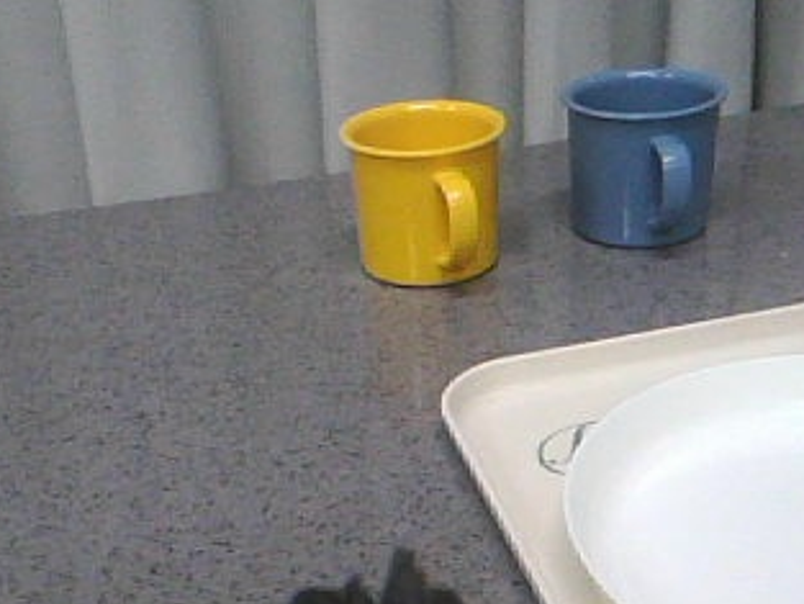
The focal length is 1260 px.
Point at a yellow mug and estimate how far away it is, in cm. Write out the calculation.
Position in the image: (422, 155)
Edges: (355, 192), (497, 192)
Size in pixels = 497 - 355 = 142 px
Actual size ≈ 6.7 cm
Distance from the camera = focal length * actual size / size in pixels = 1260 * 6.7 / 142 = 59.5 cm
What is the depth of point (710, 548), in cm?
39.9
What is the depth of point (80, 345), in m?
0.570
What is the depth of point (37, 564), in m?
0.422
